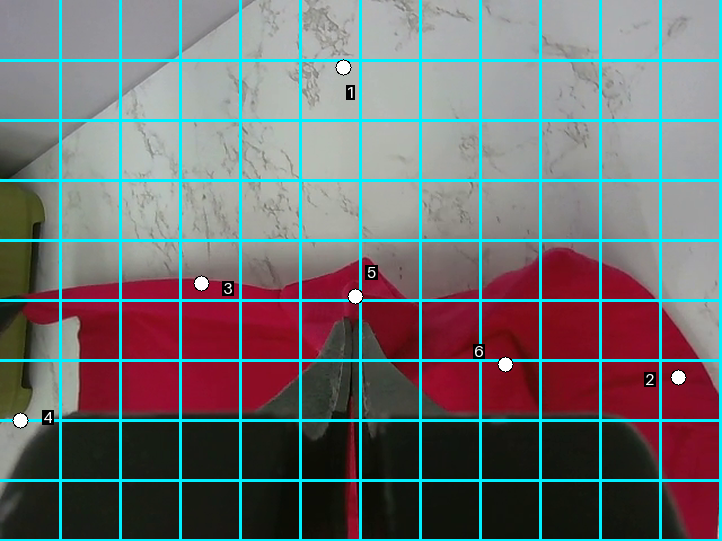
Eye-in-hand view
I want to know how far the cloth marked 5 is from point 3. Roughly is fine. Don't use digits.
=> twenty-nine centimetres
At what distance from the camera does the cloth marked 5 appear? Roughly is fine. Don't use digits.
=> sixteen centimetres
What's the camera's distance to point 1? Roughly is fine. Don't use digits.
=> thirty-seven centimetres
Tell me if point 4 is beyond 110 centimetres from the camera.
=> no
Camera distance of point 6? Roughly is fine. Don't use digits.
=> twenty-eight centimetres
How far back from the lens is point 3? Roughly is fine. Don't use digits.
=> forty-one centimetres
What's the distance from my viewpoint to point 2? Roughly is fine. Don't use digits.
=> twenty-three centimetres
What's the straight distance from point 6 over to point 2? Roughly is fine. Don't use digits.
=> nine centimetres
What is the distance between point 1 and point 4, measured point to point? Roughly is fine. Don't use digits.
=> sixty-six centimetres
